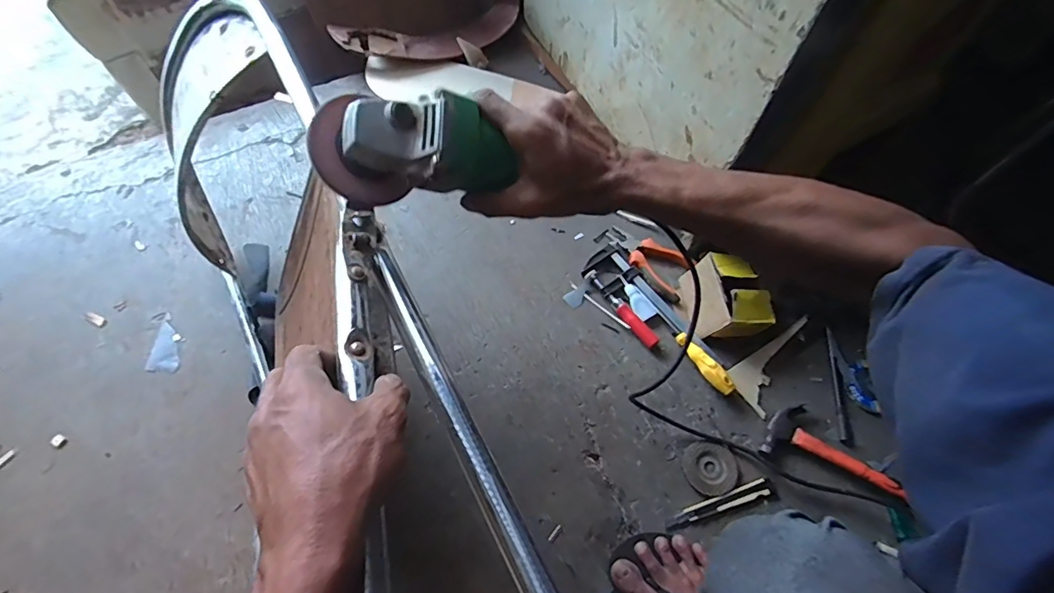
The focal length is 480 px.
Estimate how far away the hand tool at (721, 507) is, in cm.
64.9
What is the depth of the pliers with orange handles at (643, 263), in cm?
80.2
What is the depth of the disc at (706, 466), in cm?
67.2
